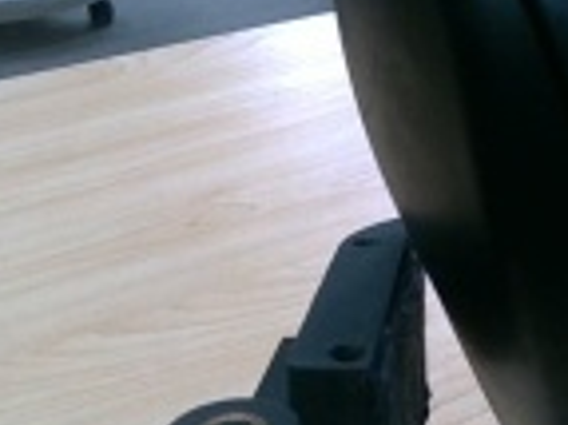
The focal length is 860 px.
Which sits closer to the camera, the spot at pixel (240, 17) or the spot at pixel (81, 248), in this frame? The spot at pixel (81, 248)
How far is the spot at pixel (41, 224) away from the spot at pixel (73, 85)? 13 cm
How big is the depth gap between the spot at pixel (73, 85) and the spot at pixel (371, 268)? 44 cm
dist the spot at pixel (81, 248) to the spot at pixel (264, 13)? 161 cm
Estimate the distance from the camera to the spot at pixel (21, 1). 184 cm
i need the depth for the spot at pixel (264, 13) 195 cm
How much distance separates the camera from the spot at pixel (41, 224)? 42 cm
